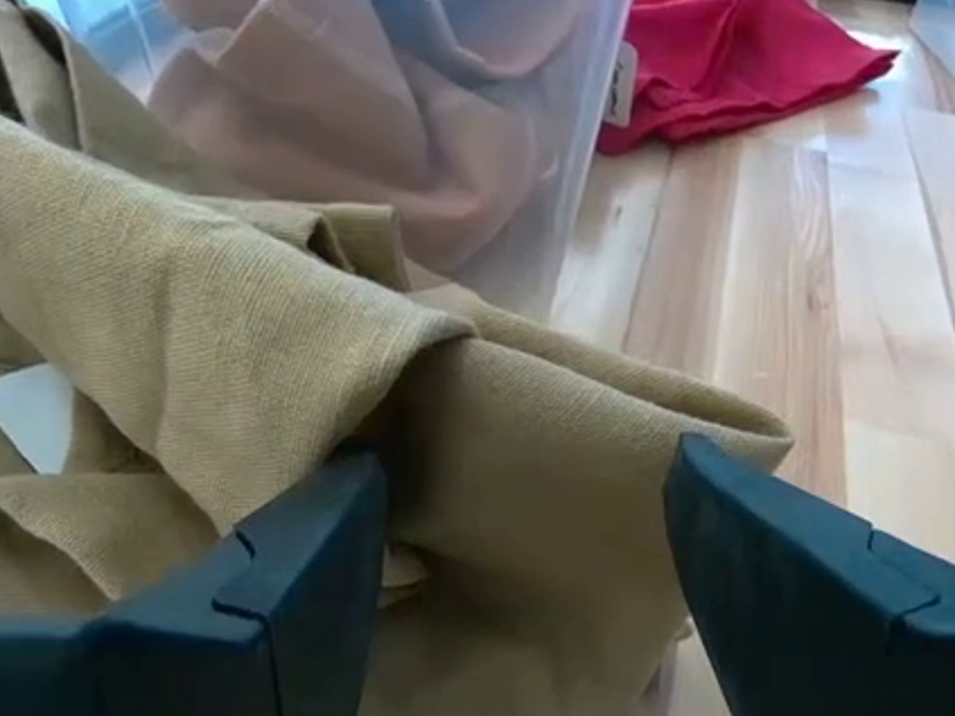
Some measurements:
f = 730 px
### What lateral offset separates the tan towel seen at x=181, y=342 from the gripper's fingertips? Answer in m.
left by 0.055 metres

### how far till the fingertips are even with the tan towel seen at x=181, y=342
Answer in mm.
16 millimetres

